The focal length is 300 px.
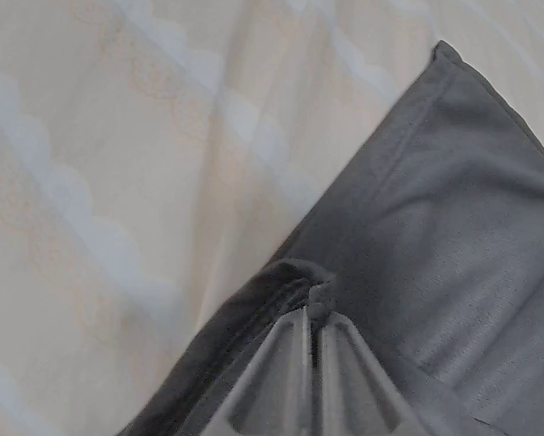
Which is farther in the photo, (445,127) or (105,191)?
(445,127)

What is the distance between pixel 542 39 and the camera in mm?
189

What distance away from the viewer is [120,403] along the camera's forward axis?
0.101 metres

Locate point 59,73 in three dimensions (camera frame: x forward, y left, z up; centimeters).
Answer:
(11.1, 9.7, 5.9)

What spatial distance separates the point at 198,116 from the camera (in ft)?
0.396

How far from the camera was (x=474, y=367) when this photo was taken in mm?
120

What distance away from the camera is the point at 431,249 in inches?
4.88

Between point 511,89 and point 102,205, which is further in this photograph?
point 511,89

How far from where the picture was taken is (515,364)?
0.124 meters

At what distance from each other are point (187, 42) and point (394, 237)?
0.129 metres

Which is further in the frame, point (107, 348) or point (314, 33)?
point (314, 33)

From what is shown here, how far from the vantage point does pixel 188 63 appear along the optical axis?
0.123 meters

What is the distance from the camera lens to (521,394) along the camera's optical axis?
0.400 ft

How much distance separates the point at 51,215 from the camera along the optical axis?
0.344ft

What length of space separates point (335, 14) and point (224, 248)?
13.8 cm

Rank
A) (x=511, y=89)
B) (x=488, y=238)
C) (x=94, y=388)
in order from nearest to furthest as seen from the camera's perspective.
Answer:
(x=94, y=388), (x=488, y=238), (x=511, y=89)

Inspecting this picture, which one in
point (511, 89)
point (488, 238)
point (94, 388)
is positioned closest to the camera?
point (94, 388)

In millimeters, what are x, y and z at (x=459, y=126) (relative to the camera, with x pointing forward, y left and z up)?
(138, -101, 47)

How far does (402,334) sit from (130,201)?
0.120 metres

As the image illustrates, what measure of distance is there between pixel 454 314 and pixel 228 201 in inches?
4.37

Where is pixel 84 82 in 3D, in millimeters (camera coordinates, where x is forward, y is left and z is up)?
(113, 84, 55)

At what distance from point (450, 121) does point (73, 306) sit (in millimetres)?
191

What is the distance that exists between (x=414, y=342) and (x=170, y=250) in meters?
0.105
